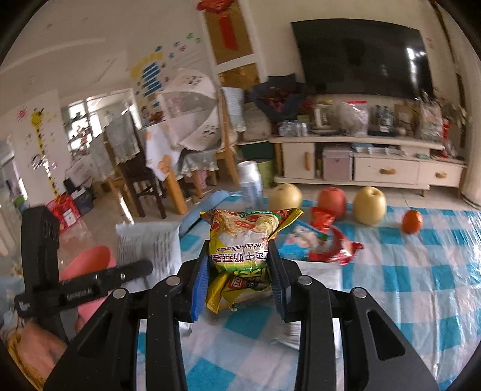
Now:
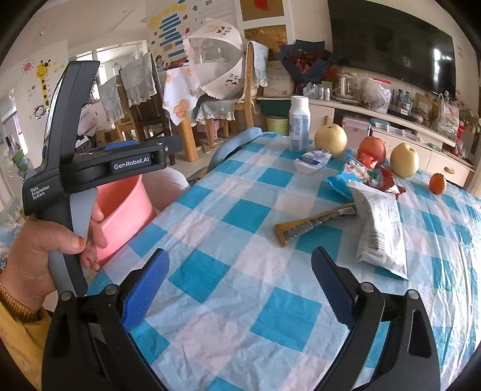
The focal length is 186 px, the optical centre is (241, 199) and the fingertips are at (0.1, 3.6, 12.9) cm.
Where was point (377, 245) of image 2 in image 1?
[290, 332]
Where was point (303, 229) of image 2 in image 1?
[229, 313]
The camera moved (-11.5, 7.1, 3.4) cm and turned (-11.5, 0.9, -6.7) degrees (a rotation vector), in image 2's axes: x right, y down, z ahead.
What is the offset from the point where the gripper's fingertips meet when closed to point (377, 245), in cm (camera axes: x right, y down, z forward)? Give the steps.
In image 1: (290, 332)
Lens distortion: too large to triangulate
Depth by eye: about 16.3 cm
Right of the camera: about 15.2 cm
Down from the camera: about 5.2 cm
From the fingertips = (right, down, depth) - fingertips = (15.2, 5.2, 16.3) - (0.1, 3.6, 12.9) = (15.1, 1.6, 3.4) cm
If I closed now, would that point be between the fingertips? no
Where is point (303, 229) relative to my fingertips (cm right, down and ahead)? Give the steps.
In image 1: (229, 313)
Lens distortion: too large to triangulate
Depth by eye: about 22.1 cm
Right of the camera: about 7.7 cm
Down from the camera: about 3.9 cm
From the fingertips = (right, down, depth) - fingertips = (7.7, 3.9, 22.1) - (0.1, 3.6, 12.9) = (7.6, 0.3, 9.2) cm
If I closed now, would that point be between the fingertips? no
